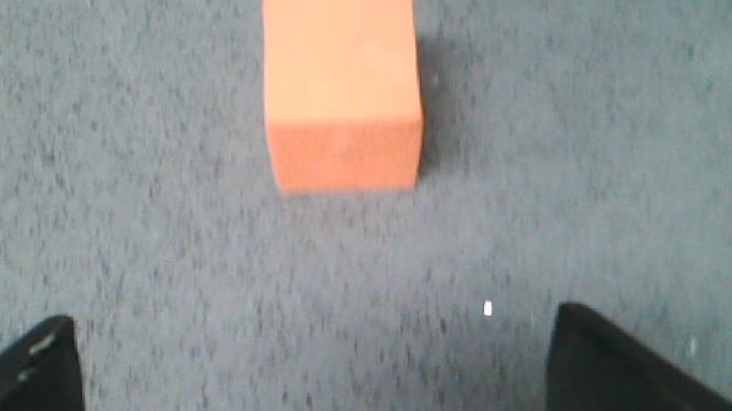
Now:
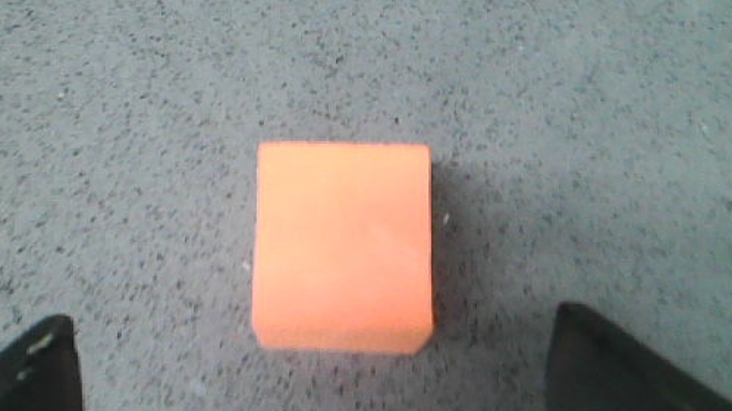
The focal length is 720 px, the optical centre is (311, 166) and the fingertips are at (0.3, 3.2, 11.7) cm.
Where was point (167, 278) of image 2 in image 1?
[190, 141]
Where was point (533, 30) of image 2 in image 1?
out of view
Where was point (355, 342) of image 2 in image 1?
[358, 160]
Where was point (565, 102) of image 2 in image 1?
out of view
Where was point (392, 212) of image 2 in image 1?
[381, 32]
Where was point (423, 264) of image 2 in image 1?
[410, 69]
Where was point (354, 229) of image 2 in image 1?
[349, 48]
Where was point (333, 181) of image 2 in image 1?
[329, 13]
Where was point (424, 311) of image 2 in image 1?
[415, 108]
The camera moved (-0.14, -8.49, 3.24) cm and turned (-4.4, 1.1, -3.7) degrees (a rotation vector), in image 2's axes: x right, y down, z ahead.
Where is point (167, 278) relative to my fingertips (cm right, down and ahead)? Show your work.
In image 1: (190, 141)
Lens distortion: small
Corrected for the turn = (190, 141) rotated by (4.4, -1.1, 3.7) degrees = (179, 77)
Disparity in y = 77 - 278 = -201 px
Pixels from centre = 77 - 166 = -89 px
Depth = (focal length * move down - pixels from centre * move ahead) / disparity = (720 * (-8.49) - (-89) * 3.24) / (-201) = (-6112.8 - (-288.36)) / (-201) = -5824.44 / (-201) = 29.0 cm
Right of the camera = (x - centre x) * depth / focal length = (167 - 311) * 29.0 / 720 = -5.8 cm
Down from the camera = (y - centre y) * depth / focal length = (278 - 166) * 29.0 / 720 = 4.5 cm
Offset = (right, down, depth) - fingertips = (-5.8, 4.5, 29.0) - (0.3, 3.2, 11.7) = (-6.1, 1.3, 17.3) cm
Would closing now pinch that exact spot? no
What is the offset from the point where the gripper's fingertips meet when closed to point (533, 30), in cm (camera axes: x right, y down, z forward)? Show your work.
In image 1: out of view, so can't triangulate
Depth ≈ 33.7 cm
Right of the camera = (x - centre x) * depth / focal length = (533 - 311) * 33.7 / 720 = 10.4 cm
Down from the camera = (y - centre y) * depth / focal length = (30 - 166) * 33.7 / 720 = -6.4 cm
Offset = (right, down, depth) - fingertips = (10.4, -6.4, 33.7) - (0.3, 3.2, 11.7) = (10.1, -9.6, 22.0) cm
Would closing now pinch that exact spot? no
